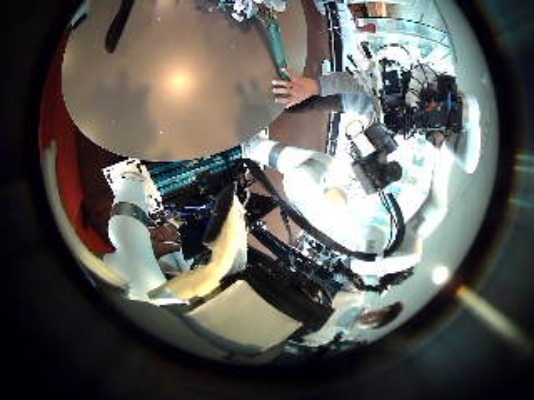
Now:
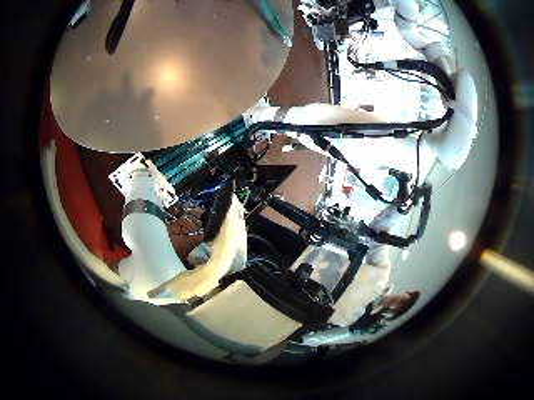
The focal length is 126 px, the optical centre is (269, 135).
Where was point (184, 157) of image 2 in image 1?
[177, 171]
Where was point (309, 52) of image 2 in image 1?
hidden
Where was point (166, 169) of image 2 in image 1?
[158, 178]
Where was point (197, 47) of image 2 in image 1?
[212, 74]
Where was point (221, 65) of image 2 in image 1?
[230, 96]
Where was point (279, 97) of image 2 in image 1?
[279, 125]
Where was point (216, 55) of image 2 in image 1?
[227, 85]
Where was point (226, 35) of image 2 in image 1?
[240, 67]
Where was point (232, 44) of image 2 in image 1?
[244, 77]
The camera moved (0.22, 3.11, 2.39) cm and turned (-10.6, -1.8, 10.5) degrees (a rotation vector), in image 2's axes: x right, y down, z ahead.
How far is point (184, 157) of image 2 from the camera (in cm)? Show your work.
Same point in image 1: (177, 171)
Lens distortion: too large to triangulate
Depth by eye: about 32.5 cm
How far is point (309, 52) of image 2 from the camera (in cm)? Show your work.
Same point in image 1: hidden, so can't triangulate
Depth by eye: about 196.1 cm
